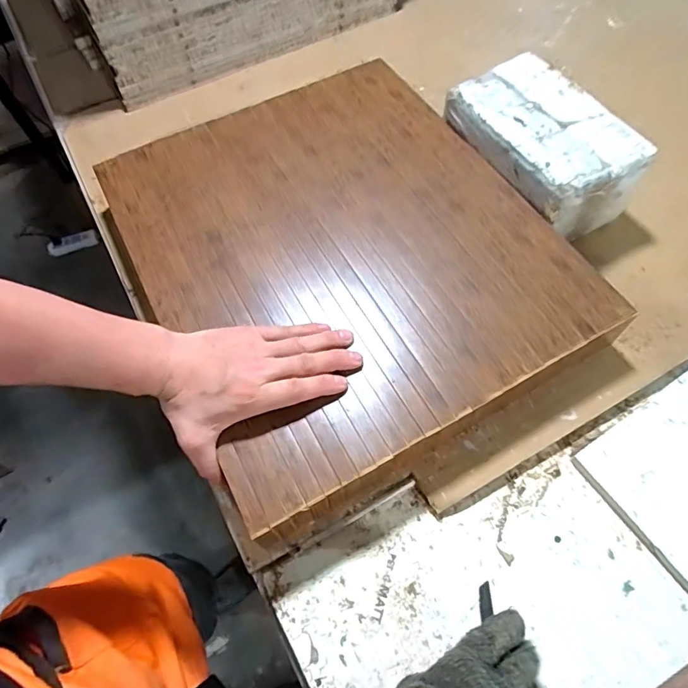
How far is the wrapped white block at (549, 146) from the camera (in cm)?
55.9
